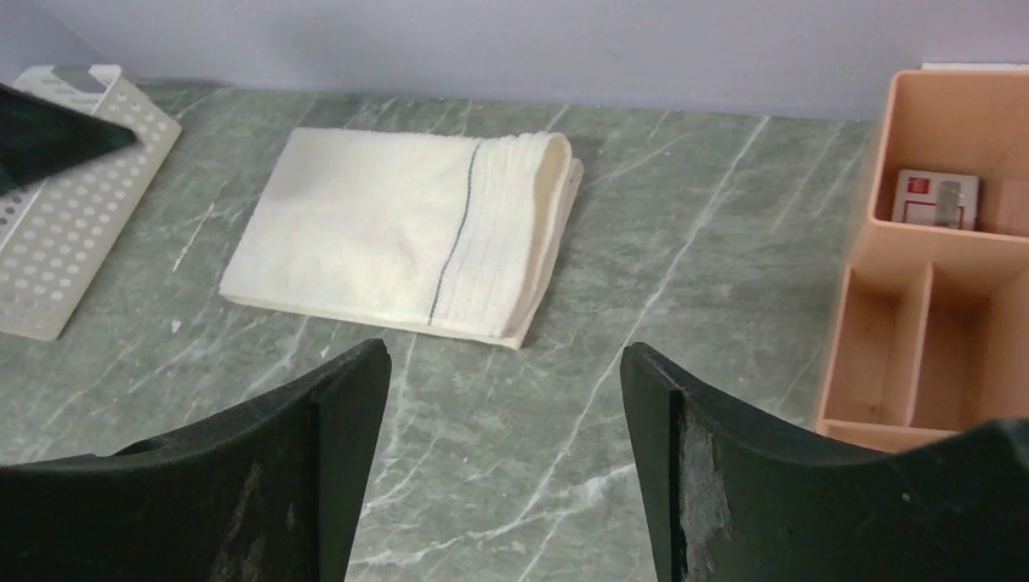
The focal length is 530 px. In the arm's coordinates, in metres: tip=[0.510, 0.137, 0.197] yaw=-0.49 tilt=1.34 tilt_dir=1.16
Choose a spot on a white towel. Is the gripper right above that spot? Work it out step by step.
White towel: at (402, 237)
Going straight down, the gripper lands at: (619, 453)
Gap right in the picture ≈ -0.155 m
Gap up in the picture ≈ 0.170 m
Picture right, in the arm's axes = (cos(yaw), sin(yaw)) = (cos(-0.49), sin(-0.49)) = (0.882, -0.471)
Picture up, in the arm's axes = (-sin(yaw), cos(yaw)) = (0.471, 0.882)
Move = gap right × picture right + gap up × picture up = -0.155 × (0.882, -0.471) + 0.170 × (0.471, 0.882) = (-0.057, 0.223) m
Goal = tip + move = (0.510, 0.137) + (-0.057, 0.223) = (0.453, 0.360) m
Distance to move = √((-0.057)² + 0.223²) = 0.230 m
Lined up (within 0.02 m)? 0.230 ≥ 0.02, so no
